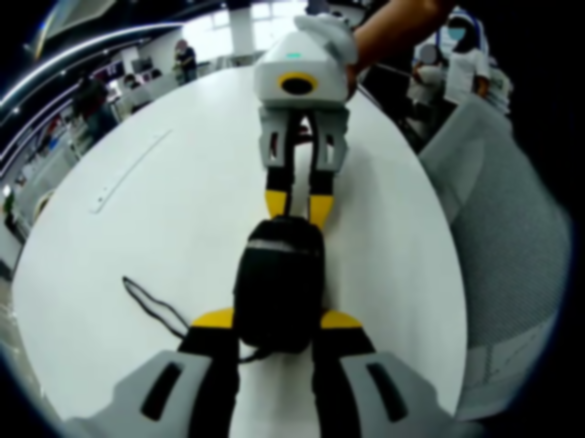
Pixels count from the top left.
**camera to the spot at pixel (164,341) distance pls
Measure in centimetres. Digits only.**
12.5

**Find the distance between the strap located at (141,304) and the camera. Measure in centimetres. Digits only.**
14.3

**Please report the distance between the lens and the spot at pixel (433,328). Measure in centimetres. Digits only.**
12.3

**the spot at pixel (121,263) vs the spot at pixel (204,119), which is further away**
spot at pixel (204,119)

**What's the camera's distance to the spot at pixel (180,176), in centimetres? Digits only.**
26.8

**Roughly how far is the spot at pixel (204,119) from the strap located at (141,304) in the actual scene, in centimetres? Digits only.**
44.7

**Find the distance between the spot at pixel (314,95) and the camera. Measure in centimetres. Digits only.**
12.1

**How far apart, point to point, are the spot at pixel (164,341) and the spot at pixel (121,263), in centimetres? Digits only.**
11.7

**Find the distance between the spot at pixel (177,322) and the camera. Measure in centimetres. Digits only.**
13.8

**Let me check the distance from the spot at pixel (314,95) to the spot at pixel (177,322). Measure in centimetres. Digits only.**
22.2

